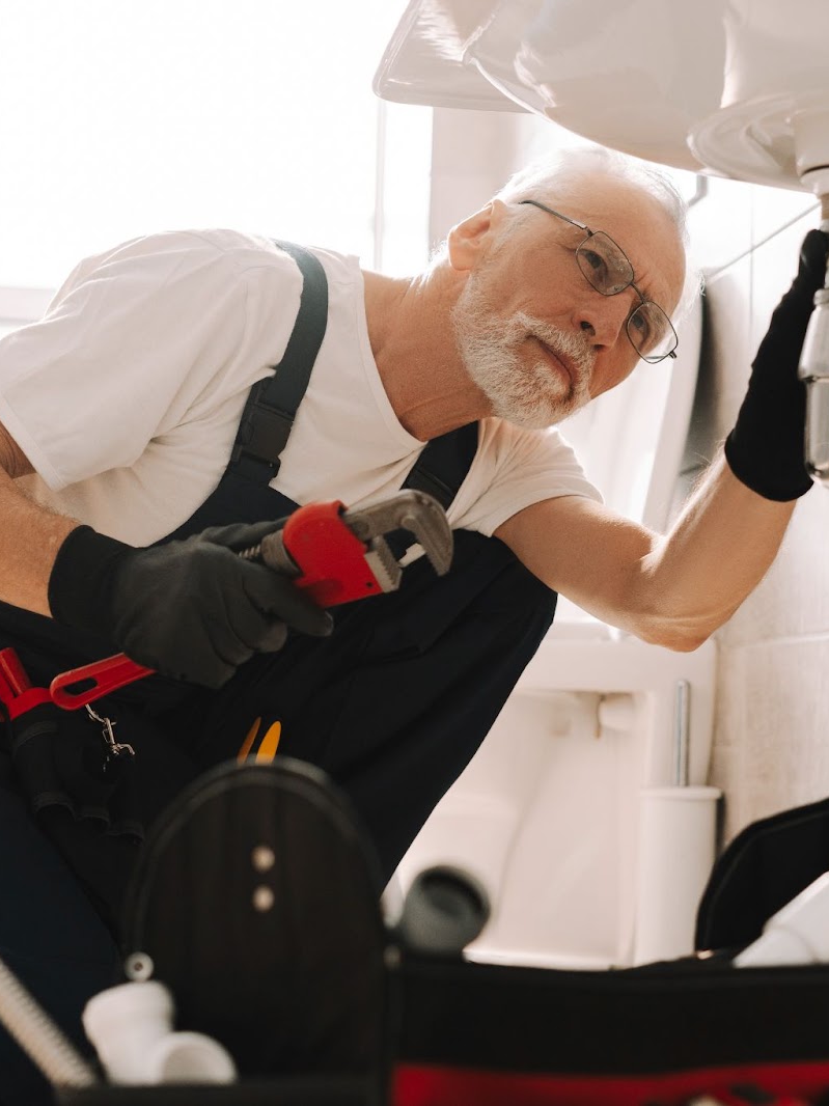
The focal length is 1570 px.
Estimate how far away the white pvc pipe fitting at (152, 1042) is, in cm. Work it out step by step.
Opposite edges: (94, 1048), (225, 1049)
Actual span: about 4.6 cm
Apparent span = sqrt((225 - 94)^2 + (1049 - 1048)^2) = 131 px
Depth = focal length * actual span / apparent span = 1570 * 4.6 / 131 = 55.1 cm
